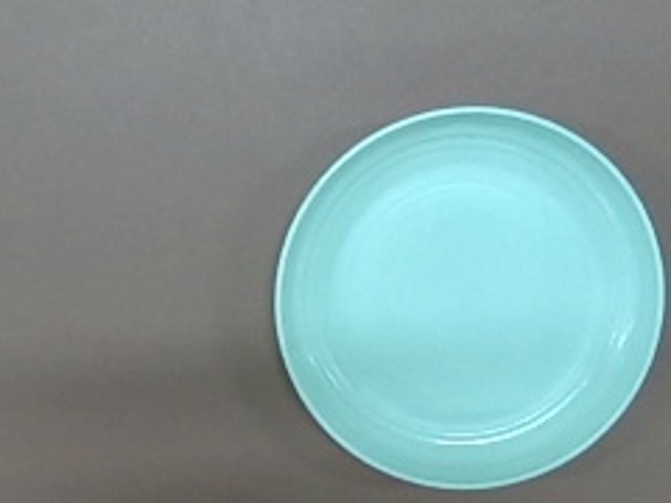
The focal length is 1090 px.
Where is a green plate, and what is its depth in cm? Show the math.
Location: (471, 255)
Endpoints: (275, 297), (664, 297)
Size in the image = 664 - 275 = 389 px
Physical size ≈ 19.7 cm
Distance from the camera = focal length * physical size / size in the image = 1090 * 19.7 / 389 = 55.2 cm
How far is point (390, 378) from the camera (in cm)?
57.6
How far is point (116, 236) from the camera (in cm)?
57.3
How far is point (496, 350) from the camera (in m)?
0.57
